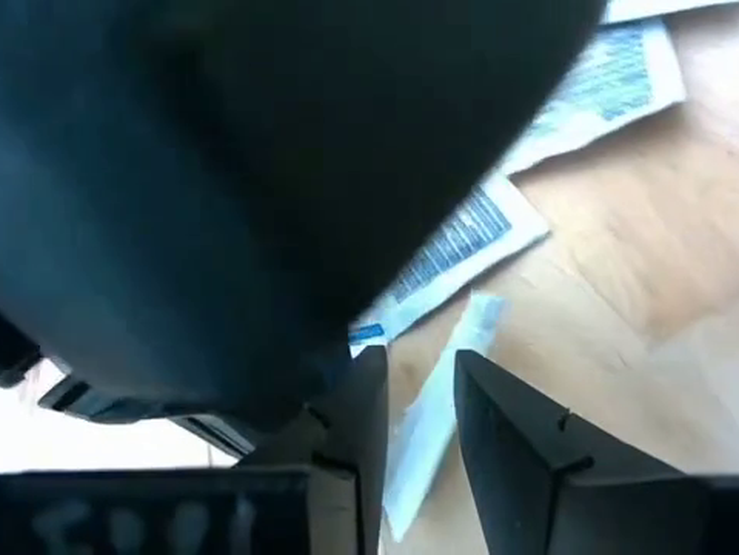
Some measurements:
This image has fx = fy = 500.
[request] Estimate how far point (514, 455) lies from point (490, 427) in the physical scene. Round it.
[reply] approximately 0.01 m
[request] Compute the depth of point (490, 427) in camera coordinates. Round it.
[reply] approximately 0.08 m
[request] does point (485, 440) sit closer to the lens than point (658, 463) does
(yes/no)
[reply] no
